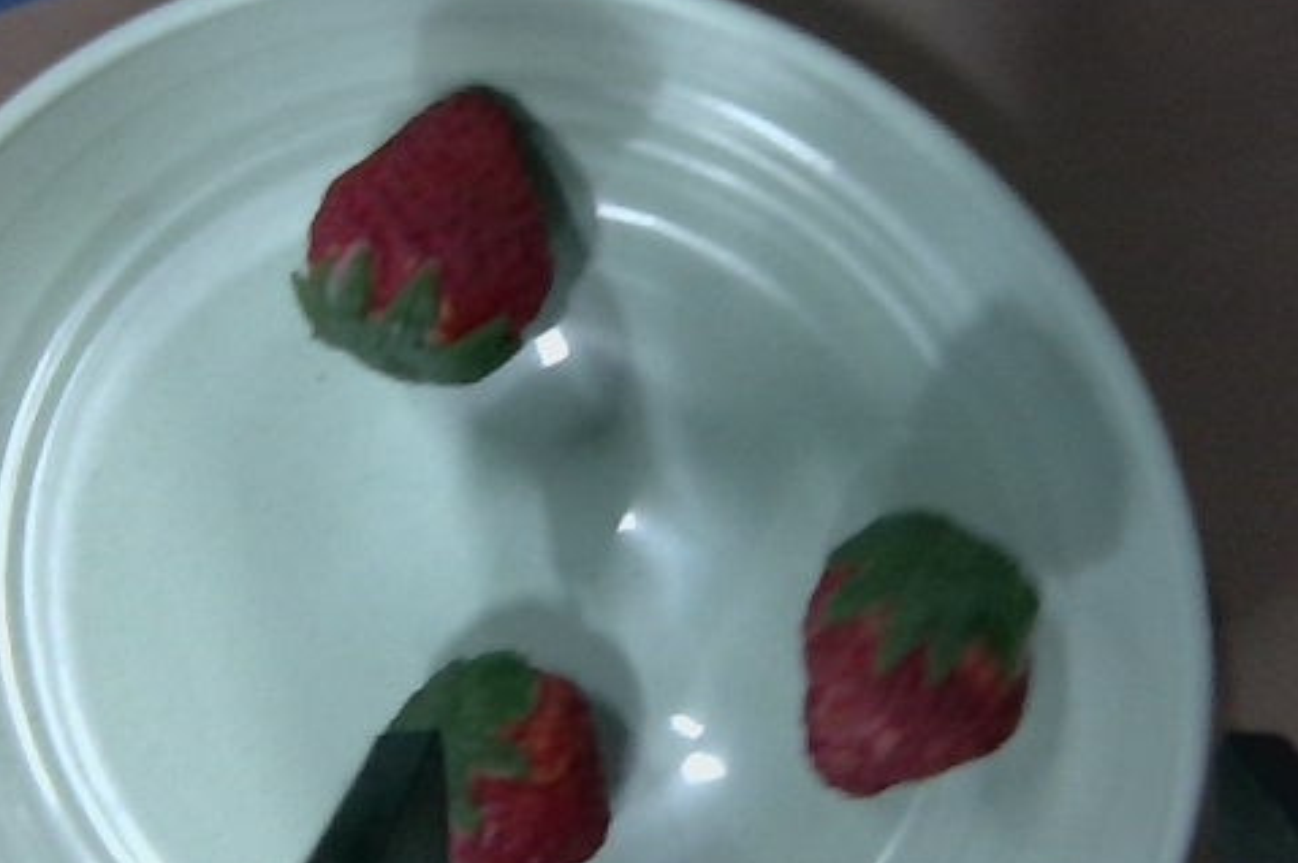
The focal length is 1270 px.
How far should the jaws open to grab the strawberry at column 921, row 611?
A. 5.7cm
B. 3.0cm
B.
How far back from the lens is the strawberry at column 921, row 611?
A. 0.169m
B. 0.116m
A.
